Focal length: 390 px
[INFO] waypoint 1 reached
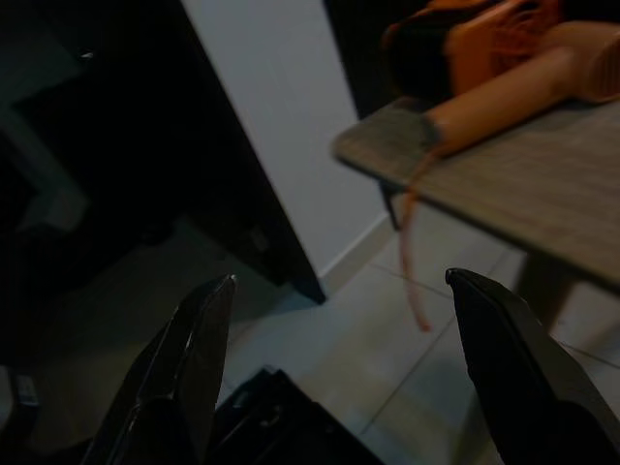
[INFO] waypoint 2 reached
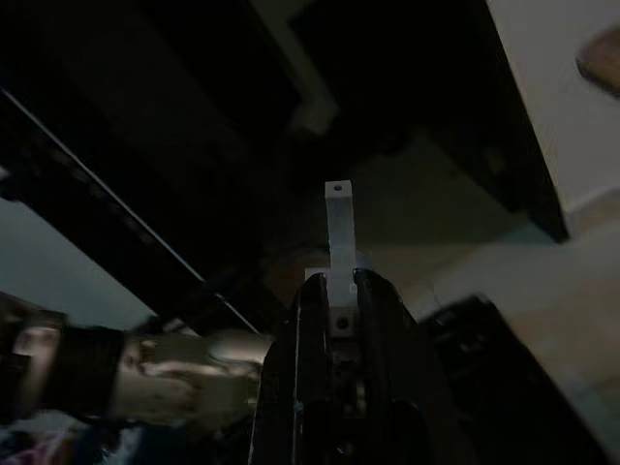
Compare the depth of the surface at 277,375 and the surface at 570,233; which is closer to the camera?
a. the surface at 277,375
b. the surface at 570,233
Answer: a.
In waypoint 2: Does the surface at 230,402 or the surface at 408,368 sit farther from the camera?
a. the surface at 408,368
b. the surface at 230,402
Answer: b.
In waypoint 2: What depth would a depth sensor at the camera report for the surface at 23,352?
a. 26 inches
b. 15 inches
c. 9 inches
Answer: c.
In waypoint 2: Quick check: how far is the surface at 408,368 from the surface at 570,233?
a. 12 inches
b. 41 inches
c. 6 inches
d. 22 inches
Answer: b.
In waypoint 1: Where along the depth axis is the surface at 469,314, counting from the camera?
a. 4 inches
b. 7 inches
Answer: a.
